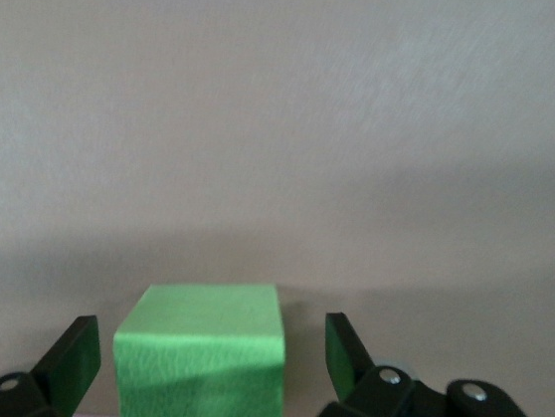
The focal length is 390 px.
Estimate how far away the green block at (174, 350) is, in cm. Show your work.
Real span ≈ 5.7 cm
Edge pixels: (113, 350), (283, 350)
Span in the image = 283 - 113 = 170 px
Distance from the camera = focal length * real span / span in the image = 390 * 5.7 / 170 = 13.1 cm
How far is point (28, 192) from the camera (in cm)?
19.1
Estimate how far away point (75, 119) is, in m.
0.189
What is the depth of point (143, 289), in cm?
19.0
